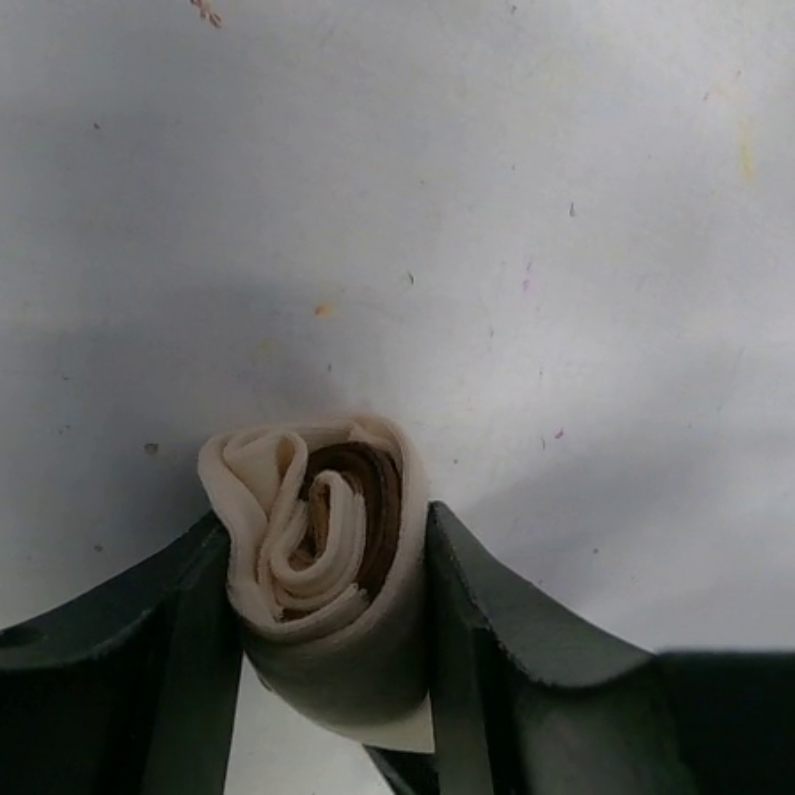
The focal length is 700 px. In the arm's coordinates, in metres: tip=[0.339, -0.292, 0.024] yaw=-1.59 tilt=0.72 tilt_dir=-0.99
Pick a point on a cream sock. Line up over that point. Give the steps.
Cream sock: at (290, 497)
Spot straight below the gripper: (304, 482)
Offset right in the image ≈ -0.015 m
Offset up in the image ≈ 0.013 m, after correcting for the viewing angle (in raw pixels, the point is below the landing spot)
Image right, in the arm's axes = (cos(yaw), sin(yaw)) = (cos(-1.59), sin(-1.59)) = (-0.019, -1.000)
Image up, in the arm's axes = (-sin(yaw), cos(yaw)) = (1.000, -0.019)
Move = offset right × image right + offset up × image up = -0.015 × (-0.019, -1.000) + 0.013 × (1.000, -0.019) = (0.013, 0.015) m
Goal = tip + move = (0.339, -0.292) + (0.013, 0.015) = (0.352, -0.277) m
Length of the move = √(0.013² + 0.015²) = 0.01985 m
Already lined up (within 0.02 m)? 0.01985 < 0.02, so yes
